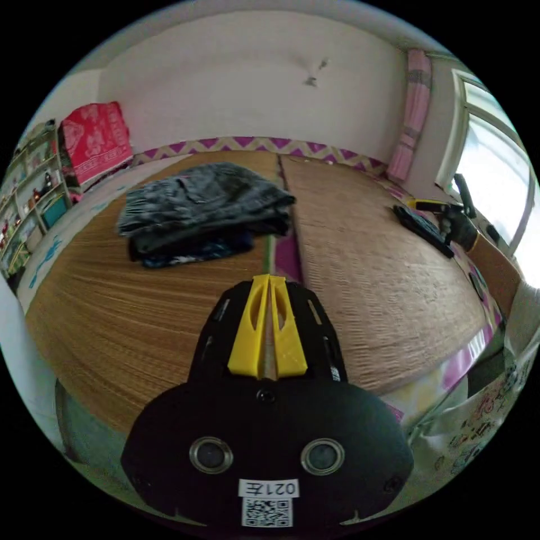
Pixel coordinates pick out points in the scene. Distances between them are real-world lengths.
Between the spot at x=167, y=156 and the spot at x=337, y=178, how far is it? Answer: roughly 78 inches
Depth reading at the spot at x=337, y=178? Answer: That's 40 inches.
checking depth order, the spot at x=370, y=207 or the spot at x=275, y=156 nearer the camera? Answer: The spot at x=370, y=207, by the look of it.
Which of the spot at x=167, y=156 and the spot at x=245, y=297 is the camera farther from? Answer: That would be the spot at x=167, y=156.
distance the spot at x=370, y=207 and the spot at x=275, y=156 Answer: Roughly 44 inches in a straight line.
How far do you reckon the spot at x=307, y=246 is from the spot at x=228, y=335? Answer: Just about 16 inches.
camera to the spot at x=228, y=335 distance pls Answer: Maybe 3 inches.
Estimate how far from the lens the spot at x=307, y=246 is. Answer: It's about 17 inches away.
